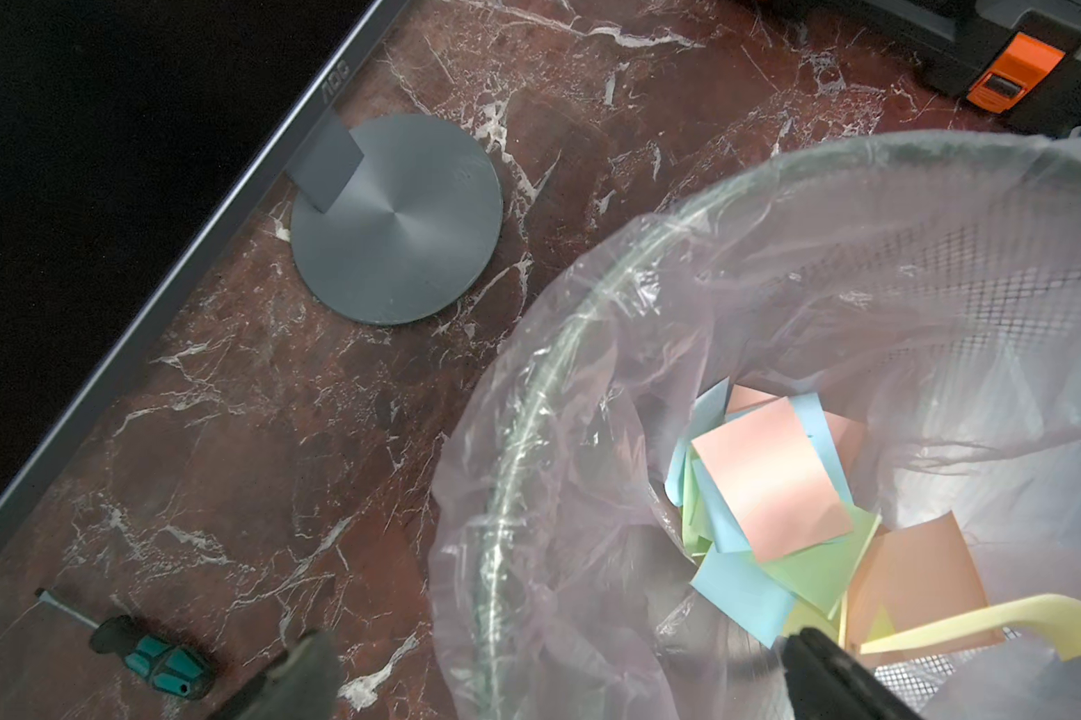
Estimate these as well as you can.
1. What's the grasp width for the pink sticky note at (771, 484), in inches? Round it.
2 inches.
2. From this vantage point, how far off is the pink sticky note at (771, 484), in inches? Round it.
10 inches.
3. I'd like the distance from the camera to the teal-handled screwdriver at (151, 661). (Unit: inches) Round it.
14 inches.
